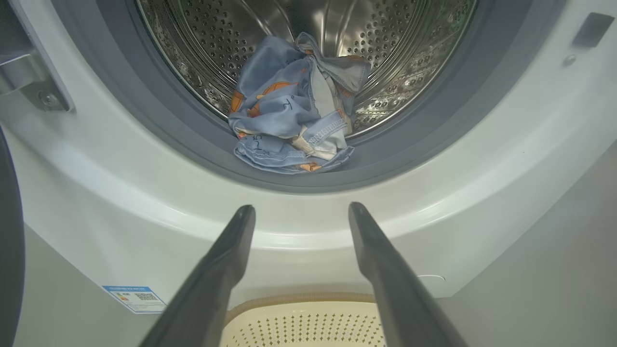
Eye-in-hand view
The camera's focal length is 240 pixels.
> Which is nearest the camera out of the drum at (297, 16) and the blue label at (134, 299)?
It's the blue label.
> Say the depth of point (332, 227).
It's 28.2 centimetres away.
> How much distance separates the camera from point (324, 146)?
About 24.5 centimetres from the camera.
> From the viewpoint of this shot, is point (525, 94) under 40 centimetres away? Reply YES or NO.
YES
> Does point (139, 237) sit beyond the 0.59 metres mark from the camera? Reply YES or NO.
NO
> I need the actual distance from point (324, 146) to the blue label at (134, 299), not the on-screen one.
About 35.0 centimetres, straight-line.
